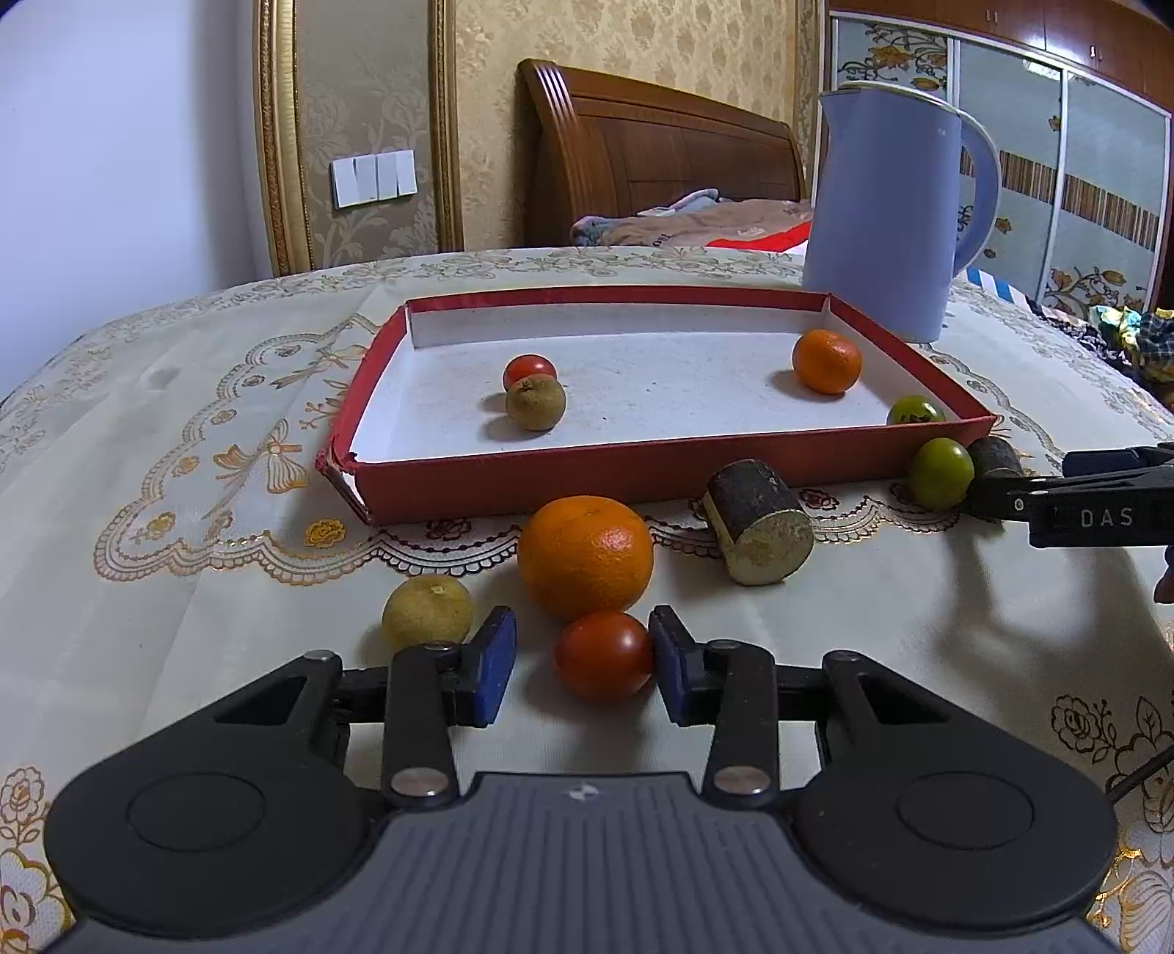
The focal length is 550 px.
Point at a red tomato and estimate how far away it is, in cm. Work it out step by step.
Pixel: (605, 650)
Endpoints: (584, 617), (624, 697)
Apparent size = √((624 - 584)² + (697 - 617)²) = 89 px
Actual size ≈ 2.5 cm
Depth = focal length × actual size / apparent size = 550 × 2.5 / 89 = 15.4 cm
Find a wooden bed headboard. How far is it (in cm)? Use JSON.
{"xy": [621, 147], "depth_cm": 123.9}
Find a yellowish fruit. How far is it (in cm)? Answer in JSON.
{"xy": [430, 607], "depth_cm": 15.4}
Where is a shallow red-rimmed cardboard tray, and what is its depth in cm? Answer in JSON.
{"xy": [674, 392], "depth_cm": 30.6}
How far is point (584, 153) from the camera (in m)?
1.128
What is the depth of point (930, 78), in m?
2.148
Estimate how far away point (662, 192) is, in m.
1.402
